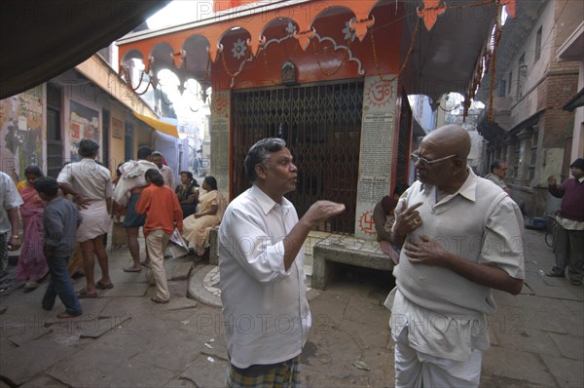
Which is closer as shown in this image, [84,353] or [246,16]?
[84,353]

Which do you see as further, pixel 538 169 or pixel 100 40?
pixel 538 169

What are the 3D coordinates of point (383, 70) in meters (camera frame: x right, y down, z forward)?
(1.36, -1.84, 4.80)

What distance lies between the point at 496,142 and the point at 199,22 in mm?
18241

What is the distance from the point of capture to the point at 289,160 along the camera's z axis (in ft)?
5.74

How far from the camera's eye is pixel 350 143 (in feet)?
17.0

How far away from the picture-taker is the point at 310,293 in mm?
4363

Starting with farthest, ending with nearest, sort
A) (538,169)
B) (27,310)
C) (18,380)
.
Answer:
(538,169), (27,310), (18,380)

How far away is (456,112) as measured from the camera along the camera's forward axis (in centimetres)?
2491

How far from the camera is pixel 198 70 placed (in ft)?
23.3

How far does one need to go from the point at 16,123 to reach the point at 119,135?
6.23m

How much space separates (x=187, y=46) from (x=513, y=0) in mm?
4898

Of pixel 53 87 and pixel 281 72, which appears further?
pixel 53 87

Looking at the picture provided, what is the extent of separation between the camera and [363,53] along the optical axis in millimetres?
4930

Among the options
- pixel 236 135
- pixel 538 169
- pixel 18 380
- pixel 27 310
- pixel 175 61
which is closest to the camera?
pixel 18 380

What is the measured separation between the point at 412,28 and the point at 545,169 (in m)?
7.76

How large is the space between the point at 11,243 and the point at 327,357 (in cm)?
407

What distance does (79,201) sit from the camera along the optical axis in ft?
13.8

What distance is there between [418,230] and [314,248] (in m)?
2.77

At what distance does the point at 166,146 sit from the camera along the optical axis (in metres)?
17.5

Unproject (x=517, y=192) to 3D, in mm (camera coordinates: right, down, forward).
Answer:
(9226, -60, 13164)

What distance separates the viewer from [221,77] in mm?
6004

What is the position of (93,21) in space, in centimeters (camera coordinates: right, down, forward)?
(-98, -85, 159)
